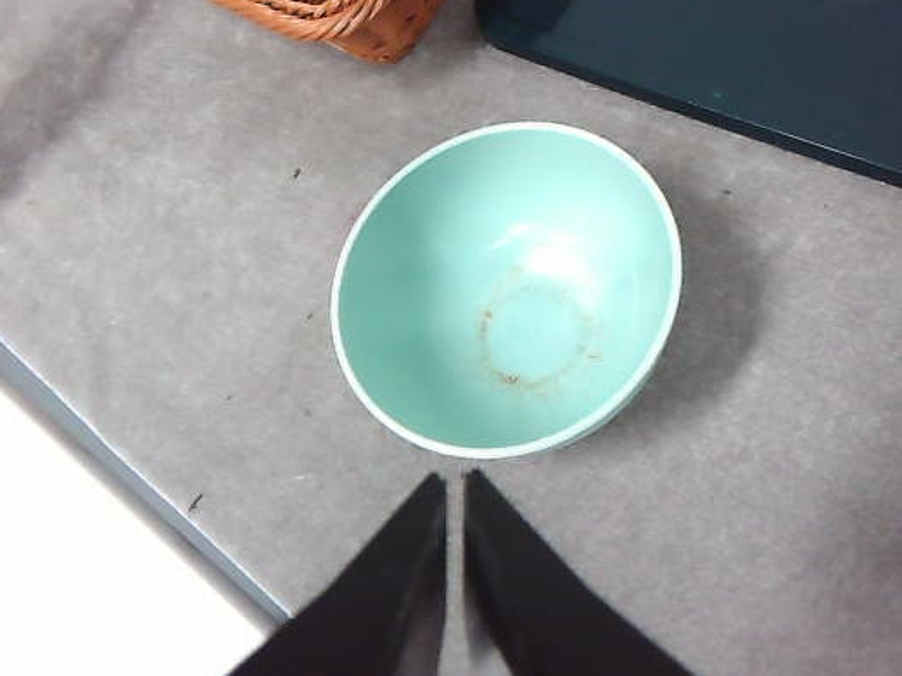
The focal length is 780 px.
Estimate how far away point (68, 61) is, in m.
0.47
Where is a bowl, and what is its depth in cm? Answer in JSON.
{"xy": [505, 287], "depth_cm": 31.6}
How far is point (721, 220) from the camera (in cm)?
29.7
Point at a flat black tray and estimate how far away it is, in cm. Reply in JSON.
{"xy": [785, 19], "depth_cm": 31.4}
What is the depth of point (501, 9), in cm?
36.6
